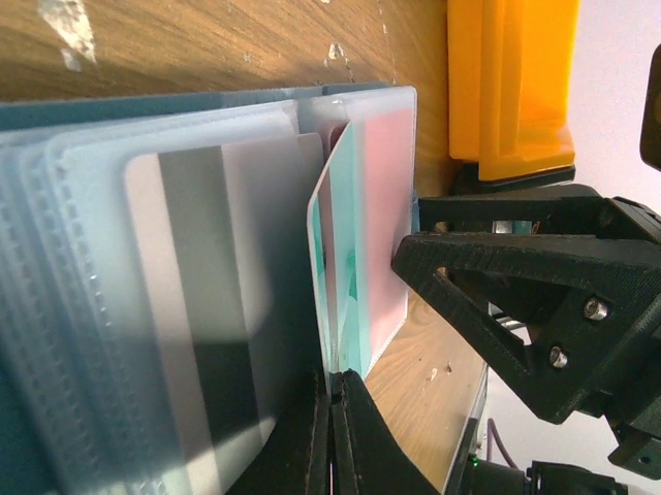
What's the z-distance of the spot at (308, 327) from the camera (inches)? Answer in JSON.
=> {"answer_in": 3.7}
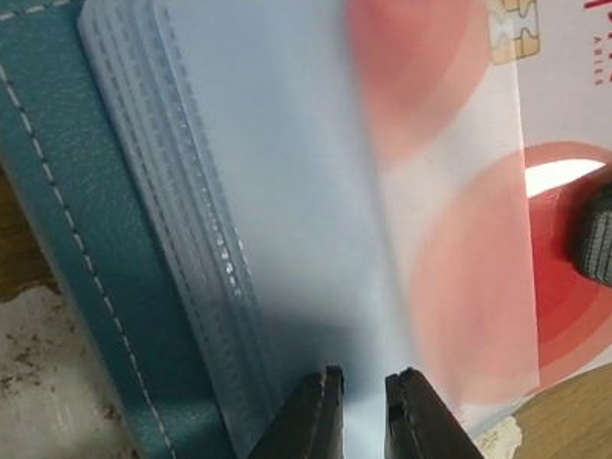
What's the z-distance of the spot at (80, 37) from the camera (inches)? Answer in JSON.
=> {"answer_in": 2.7}
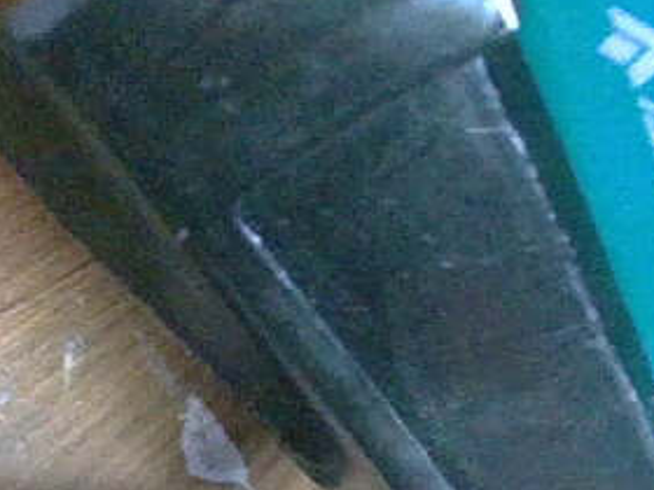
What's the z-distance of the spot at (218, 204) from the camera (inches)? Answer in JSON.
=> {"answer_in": 2.1}
